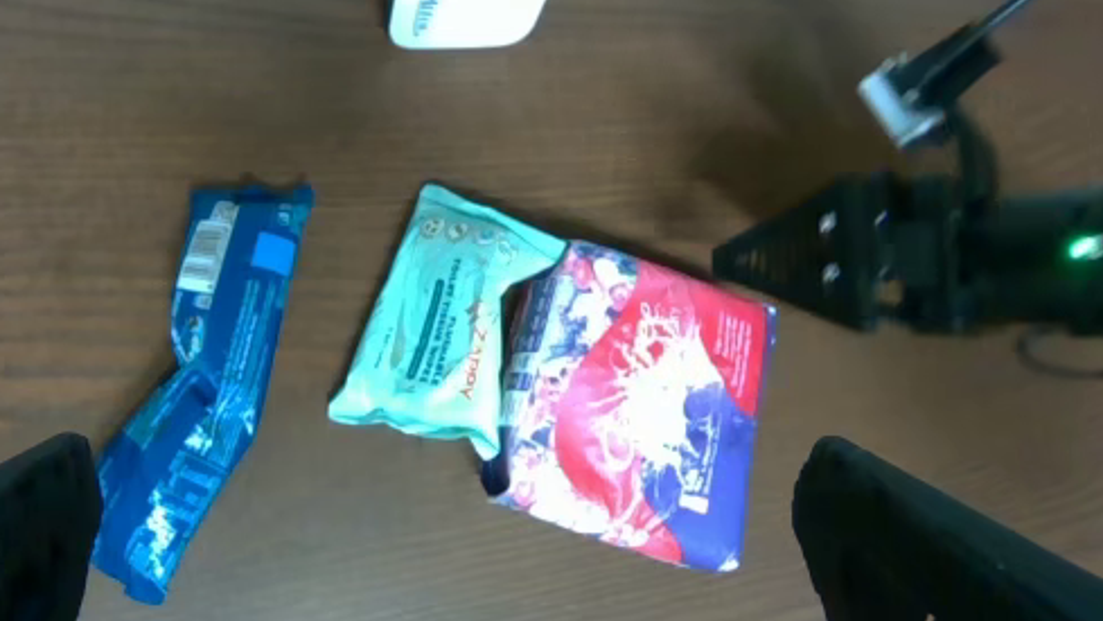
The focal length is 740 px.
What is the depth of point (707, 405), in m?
0.339
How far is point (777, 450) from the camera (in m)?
0.407
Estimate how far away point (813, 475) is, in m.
0.092
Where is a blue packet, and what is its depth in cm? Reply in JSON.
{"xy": [179, 445], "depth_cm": 30.8}
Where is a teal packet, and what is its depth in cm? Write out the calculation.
Location: (425, 373)
Edge pixels: (412, 432), (506, 214)
Apparent span = sqrt((506 - 412)^2 + (432 - 214)^2) = 237 px
Actual span: about 11.6 cm
Distance = focal length * actual span / apparent span = 740 * 11.6 / 237 = 36.2 cm
